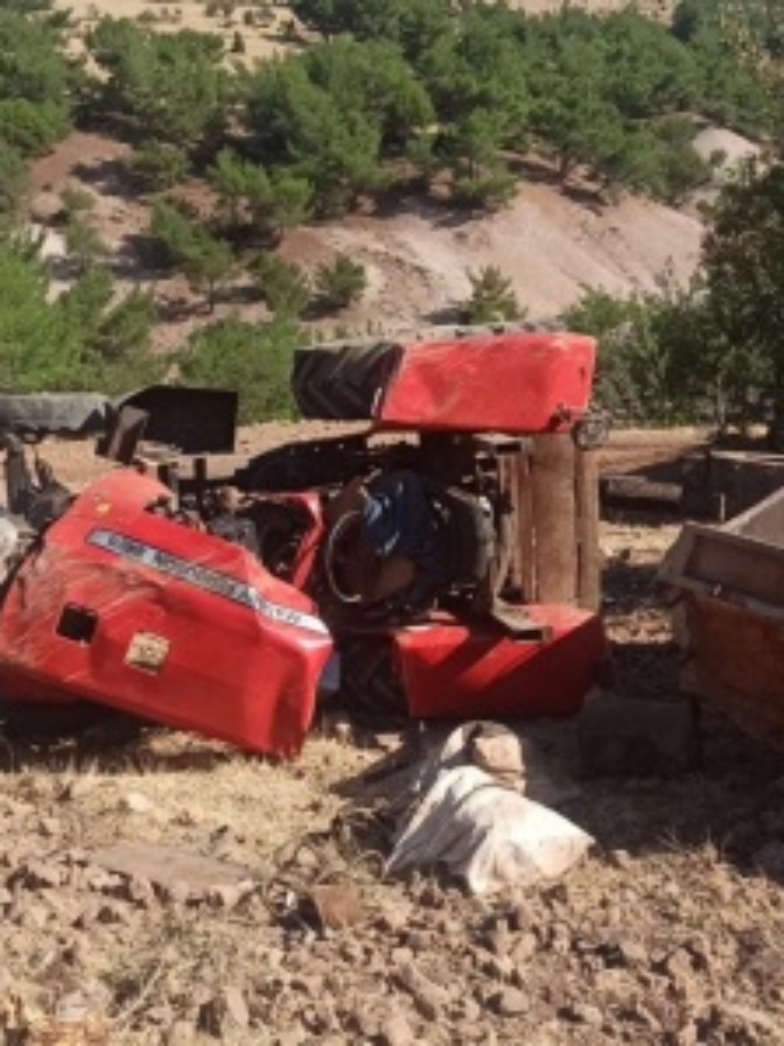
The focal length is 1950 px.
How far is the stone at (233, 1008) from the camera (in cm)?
527.0
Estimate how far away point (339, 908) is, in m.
5.922
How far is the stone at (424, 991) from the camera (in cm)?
539.8
